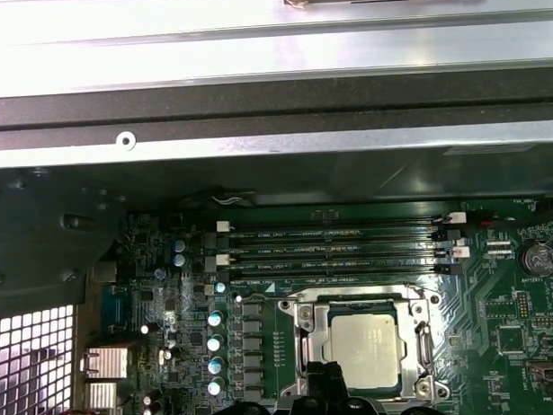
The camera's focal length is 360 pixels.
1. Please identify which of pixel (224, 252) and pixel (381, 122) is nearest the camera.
Pixel (381, 122) is the nearer one.
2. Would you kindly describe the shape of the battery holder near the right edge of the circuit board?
The battery holder is round.
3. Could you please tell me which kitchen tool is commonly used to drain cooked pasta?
A colander
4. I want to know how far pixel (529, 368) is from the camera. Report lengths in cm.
About 21.2 cm.
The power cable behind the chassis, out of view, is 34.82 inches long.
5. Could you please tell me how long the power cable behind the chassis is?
The power cable is 34.82 inches long.
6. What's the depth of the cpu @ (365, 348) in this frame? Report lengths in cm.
Depth: 21.1 cm.
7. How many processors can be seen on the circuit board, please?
Just one
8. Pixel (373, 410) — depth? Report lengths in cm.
Its depth is about 9.4 cm.
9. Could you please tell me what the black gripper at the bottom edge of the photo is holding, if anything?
Nothing that can be seen
